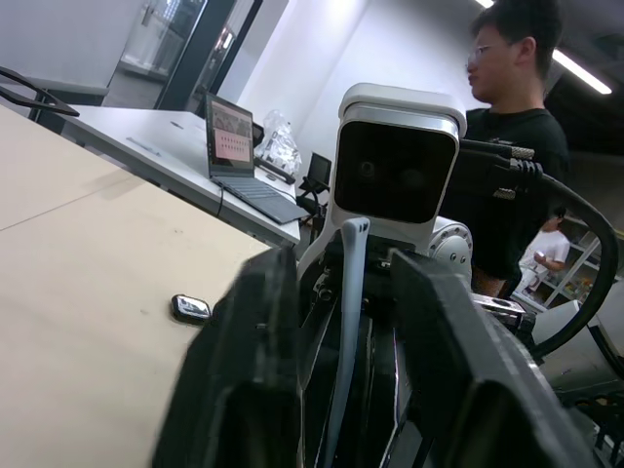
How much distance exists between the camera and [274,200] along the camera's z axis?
1101mm

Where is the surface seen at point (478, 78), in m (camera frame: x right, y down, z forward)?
(0.407, -0.376, 0.920)

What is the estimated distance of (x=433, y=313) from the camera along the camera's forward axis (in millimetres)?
68

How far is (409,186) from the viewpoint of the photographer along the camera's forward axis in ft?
0.46

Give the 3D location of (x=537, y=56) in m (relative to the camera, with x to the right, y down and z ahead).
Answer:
(0.526, -0.410, 0.873)

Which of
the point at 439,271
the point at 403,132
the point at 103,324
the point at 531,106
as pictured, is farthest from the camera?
the point at 531,106

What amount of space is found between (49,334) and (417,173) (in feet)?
0.94

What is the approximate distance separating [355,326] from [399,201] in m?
0.07

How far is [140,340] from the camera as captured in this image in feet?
1.07

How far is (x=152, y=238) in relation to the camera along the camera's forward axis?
504mm

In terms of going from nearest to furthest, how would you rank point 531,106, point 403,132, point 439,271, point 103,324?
1. point 439,271
2. point 403,132
3. point 103,324
4. point 531,106

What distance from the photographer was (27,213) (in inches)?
15.70

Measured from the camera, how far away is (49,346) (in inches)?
10.62

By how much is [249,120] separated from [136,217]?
0.77 metres

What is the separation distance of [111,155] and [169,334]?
685 millimetres

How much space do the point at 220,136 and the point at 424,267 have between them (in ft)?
3.38

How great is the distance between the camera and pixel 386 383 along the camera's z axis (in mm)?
85

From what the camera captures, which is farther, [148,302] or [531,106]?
[531,106]

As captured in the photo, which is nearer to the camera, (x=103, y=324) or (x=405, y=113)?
(x=405, y=113)

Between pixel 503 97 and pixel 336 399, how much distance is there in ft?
3.31

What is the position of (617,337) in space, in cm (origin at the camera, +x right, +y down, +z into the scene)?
(21.1, 7.1, 25.9)

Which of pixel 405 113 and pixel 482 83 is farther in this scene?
pixel 482 83

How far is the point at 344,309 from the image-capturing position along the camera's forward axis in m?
0.08
